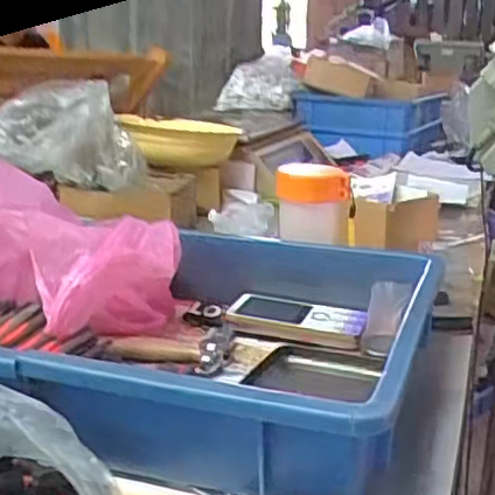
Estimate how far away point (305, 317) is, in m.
0.603
